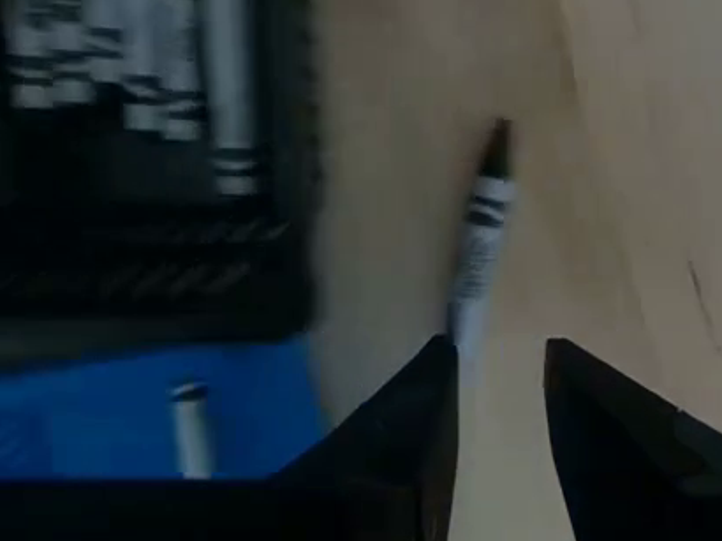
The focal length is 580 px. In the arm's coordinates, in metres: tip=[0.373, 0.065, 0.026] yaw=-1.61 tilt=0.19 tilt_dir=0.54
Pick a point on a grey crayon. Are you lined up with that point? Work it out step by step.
Grey crayon: at (479, 233)
Going straight down, the gripper lands at: (506, 307)
Error right in the picture ≈ -0.007 m
Error up in the picture ≈ 0.018 m
Picture right, in the arm's axes = (cos(yaw), sin(yaw)) = (cos(-1.61), sin(-1.61)) = (-0.039, -0.999)
Picture up, in the arm's axes = (-sin(yaw), cos(yaw)) = (0.999, -0.039)
Move = error right × picture right + error up × picture up = -0.007 × (-0.039, -0.999) + 0.018 × (0.999, -0.039) = (0.018, 0.006) m
New position = tip + move = (0.373, 0.065) + (0.018, 0.006) = (0.391, 0.071) m
Length of the move = √(0.018² + 0.006²) = 0.019 m
Lined up (within 0.02 m)? 0.019 < 0.02, so yes
